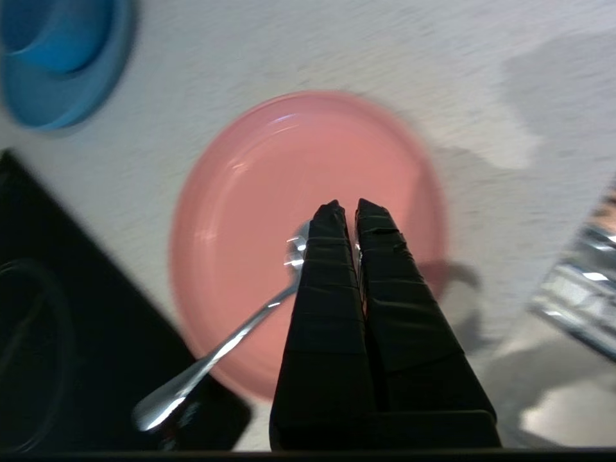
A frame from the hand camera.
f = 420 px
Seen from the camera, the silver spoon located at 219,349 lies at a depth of 29.5 centimetres.
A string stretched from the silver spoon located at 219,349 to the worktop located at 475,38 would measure 26.9 centimetres.
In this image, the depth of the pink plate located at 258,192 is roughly 31.1 centimetres.
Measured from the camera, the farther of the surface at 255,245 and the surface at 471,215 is the surface at 255,245.
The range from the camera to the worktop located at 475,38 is 26.5 centimetres.
